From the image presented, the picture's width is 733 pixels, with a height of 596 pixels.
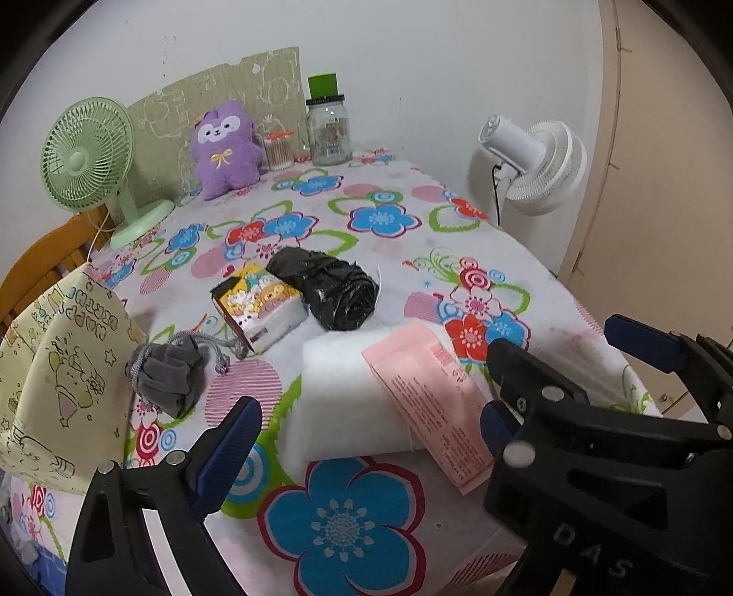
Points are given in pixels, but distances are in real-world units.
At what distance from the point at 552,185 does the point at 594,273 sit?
0.722 m

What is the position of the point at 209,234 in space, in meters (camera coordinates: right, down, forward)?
(-0.216, -0.116, 0.326)

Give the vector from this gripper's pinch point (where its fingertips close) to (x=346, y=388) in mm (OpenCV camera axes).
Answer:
(-12, 0, 11)

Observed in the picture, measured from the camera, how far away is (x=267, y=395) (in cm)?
16.6

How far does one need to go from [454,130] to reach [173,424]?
830mm

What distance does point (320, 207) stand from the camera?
0.340 m

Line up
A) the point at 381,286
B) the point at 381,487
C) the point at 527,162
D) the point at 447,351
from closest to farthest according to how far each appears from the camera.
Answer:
the point at 381,487 < the point at 447,351 < the point at 381,286 < the point at 527,162

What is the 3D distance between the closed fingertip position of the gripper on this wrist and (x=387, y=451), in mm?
33

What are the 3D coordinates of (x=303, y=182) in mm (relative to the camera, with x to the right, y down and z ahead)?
(-111, -232, 424)

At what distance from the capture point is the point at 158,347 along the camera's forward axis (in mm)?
157

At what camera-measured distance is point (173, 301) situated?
241 mm

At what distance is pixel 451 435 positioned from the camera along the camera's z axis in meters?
0.122

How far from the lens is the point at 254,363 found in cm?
18.4

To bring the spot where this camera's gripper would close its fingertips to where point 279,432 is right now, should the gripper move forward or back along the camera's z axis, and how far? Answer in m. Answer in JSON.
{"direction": "forward", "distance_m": 0.019}

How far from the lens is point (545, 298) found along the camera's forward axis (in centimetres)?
20.5

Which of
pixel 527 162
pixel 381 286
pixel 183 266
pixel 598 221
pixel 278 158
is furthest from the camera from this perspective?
pixel 598 221

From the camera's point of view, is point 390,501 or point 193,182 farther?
point 193,182

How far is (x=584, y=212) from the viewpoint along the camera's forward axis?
862mm

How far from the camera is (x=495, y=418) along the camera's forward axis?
0.281ft

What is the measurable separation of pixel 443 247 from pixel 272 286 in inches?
6.35

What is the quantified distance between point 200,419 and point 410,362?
0.140m

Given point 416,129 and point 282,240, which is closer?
point 282,240

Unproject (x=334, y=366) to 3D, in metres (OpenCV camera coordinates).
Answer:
(-0.018, 0.025, 0.149)

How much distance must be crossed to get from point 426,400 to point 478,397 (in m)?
0.027

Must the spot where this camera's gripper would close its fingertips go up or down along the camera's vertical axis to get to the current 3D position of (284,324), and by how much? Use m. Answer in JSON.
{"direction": "up", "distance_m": 0.032}

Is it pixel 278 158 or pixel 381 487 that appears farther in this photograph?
pixel 278 158

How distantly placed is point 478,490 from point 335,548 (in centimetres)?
7.7
